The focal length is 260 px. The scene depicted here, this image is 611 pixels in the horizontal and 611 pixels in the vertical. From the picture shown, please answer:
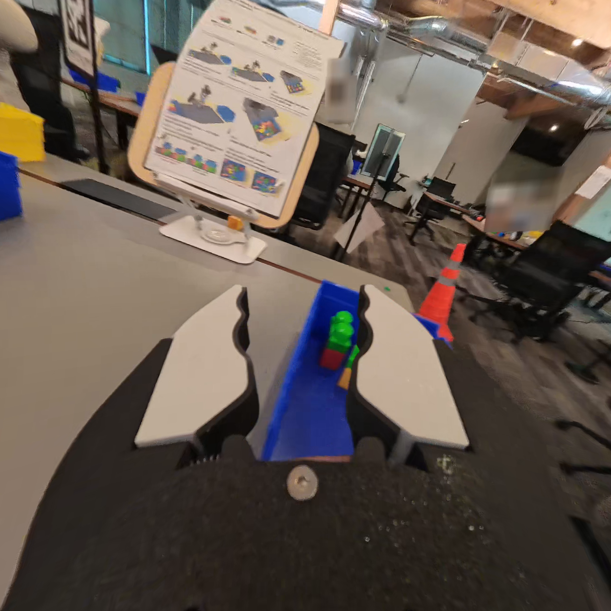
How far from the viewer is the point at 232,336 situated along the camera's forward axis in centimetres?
9.1

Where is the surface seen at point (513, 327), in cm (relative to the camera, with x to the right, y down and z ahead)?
(219.7, 23.0, 270.8)

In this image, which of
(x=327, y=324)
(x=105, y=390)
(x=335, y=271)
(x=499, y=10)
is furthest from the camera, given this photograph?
(x=499, y=10)

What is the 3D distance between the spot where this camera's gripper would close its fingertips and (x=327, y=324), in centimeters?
32.7

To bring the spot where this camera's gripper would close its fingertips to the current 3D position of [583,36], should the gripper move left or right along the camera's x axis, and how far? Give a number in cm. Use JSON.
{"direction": "right", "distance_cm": 366.1}

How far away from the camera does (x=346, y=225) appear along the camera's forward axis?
240.2cm

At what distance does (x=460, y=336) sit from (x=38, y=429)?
2.523 m

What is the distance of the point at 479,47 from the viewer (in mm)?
3842

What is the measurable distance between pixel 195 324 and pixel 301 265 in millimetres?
603

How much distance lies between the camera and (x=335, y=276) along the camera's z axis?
2.289 feet

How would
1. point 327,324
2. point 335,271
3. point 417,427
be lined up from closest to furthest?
1. point 417,427
2. point 327,324
3. point 335,271

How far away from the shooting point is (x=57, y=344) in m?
0.308

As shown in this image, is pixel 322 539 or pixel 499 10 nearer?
pixel 322 539

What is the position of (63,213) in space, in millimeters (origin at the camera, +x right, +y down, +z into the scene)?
(-503, -192, 534)

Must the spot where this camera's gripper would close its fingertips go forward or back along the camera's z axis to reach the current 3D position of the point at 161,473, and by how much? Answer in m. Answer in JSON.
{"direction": "back", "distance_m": 0.090}

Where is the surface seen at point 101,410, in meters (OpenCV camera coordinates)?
(-0.052, 0.027, 0.066)

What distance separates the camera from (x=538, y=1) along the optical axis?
10.837 feet

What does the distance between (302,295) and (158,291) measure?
0.912 ft

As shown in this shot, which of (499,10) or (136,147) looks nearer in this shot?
(136,147)

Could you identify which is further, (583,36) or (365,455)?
(583,36)

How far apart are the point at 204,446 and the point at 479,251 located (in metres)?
5.492

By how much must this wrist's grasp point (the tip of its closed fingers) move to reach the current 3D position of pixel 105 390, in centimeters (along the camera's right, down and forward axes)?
(-22.1, 10.4, 14.1)

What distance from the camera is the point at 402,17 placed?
4.067 metres

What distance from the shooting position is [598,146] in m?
4.625

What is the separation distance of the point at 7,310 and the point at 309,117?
57.2 cm

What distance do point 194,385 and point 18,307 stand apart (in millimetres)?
428

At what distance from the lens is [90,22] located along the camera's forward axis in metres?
0.883
